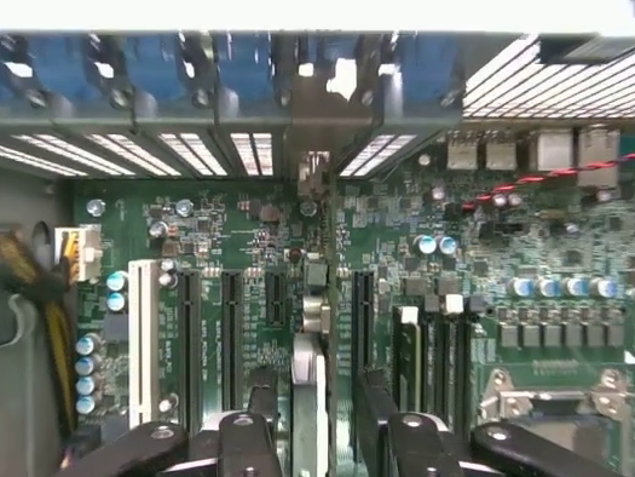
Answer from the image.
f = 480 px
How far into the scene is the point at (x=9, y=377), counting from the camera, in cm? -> about 17.6 cm
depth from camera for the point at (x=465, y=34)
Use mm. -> about 82 mm
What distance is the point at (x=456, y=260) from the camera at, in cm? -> about 23.2 cm
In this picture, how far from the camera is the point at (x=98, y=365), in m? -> about 0.216 m
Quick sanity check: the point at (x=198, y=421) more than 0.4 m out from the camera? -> no
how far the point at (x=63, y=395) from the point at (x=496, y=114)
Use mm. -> about 223 mm
